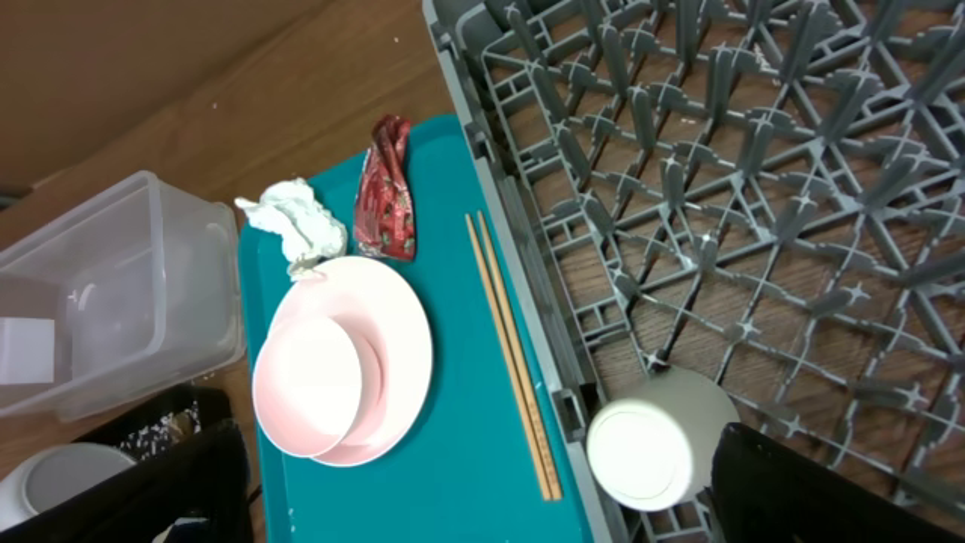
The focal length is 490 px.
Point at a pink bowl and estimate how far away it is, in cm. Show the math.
Pixel: (317, 386)
Edge pixels: (316, 317), (316, 454)
Apparent span = 454 - 317 = 137 px
Actual span: about 11.6 cm
Distance = focal length * actual span / apparent span = 490 * 11.6 / 137 = 41.5 cm
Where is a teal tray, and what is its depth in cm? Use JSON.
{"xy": [447, 490], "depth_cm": 40.1}
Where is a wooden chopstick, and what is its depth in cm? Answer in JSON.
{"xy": [477, 251], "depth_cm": 42.5}
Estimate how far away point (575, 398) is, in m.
0.30
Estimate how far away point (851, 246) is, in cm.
30.6
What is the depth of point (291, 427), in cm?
43.2
